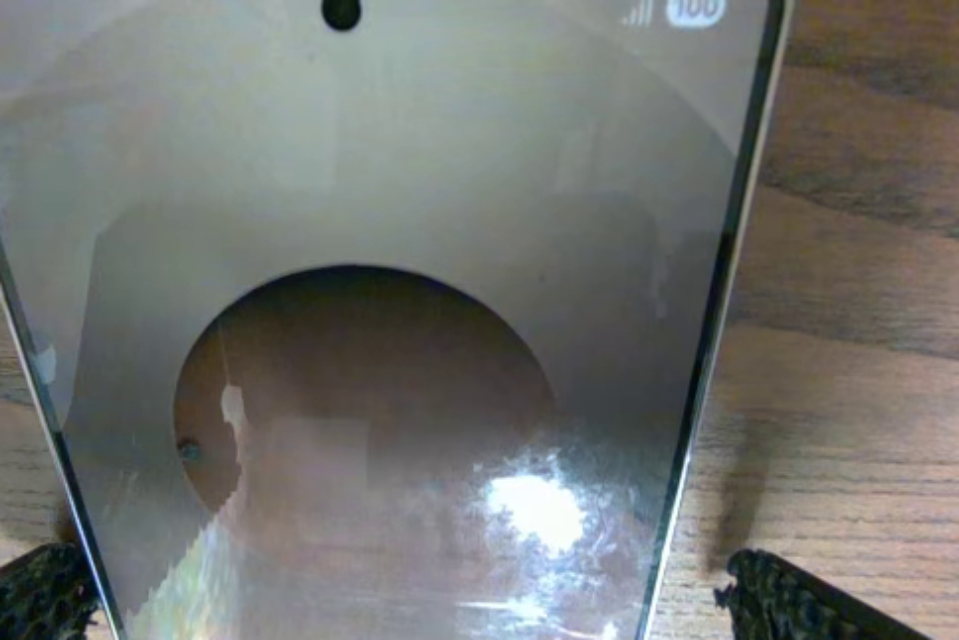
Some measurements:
<question>Compute the x-y correction (tool frame, no approach) needed to point the gripper at the phone.</question>
<answer>Left: 0.6 cm; up: 5.5 cm.</answer>
